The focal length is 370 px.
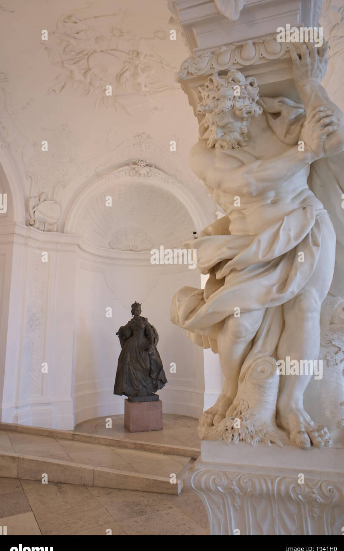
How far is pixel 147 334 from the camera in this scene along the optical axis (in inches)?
241

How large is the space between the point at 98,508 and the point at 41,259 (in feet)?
14.6

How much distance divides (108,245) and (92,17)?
4.07 metres

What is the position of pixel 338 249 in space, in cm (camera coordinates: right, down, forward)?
(85, -13, 190)

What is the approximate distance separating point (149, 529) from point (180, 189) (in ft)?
18.4

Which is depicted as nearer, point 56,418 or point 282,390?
point 282,390

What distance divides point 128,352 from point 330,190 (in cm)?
456

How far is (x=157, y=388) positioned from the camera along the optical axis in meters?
5.81

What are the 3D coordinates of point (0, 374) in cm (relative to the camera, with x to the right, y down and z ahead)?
(-261, 150, 568)

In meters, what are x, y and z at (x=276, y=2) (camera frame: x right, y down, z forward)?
(0.53, -1.40, 1.92)

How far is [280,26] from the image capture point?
1.91m

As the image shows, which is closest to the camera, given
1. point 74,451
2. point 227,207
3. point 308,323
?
point 308,323

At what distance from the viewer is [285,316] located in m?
1.75

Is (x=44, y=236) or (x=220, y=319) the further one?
(x=44, y=236)

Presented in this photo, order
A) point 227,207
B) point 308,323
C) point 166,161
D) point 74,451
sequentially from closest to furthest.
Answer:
point 308,323 → point 227,207 → point 74,451 → point 166,161

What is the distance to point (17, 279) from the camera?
6045 mm

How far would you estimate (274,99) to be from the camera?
2034 mm

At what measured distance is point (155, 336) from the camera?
6067 mm

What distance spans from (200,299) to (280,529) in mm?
1047

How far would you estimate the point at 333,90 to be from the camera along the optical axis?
18.0ft

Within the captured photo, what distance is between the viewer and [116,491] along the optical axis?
10.3ft

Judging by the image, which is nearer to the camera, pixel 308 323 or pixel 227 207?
pixel 308 323
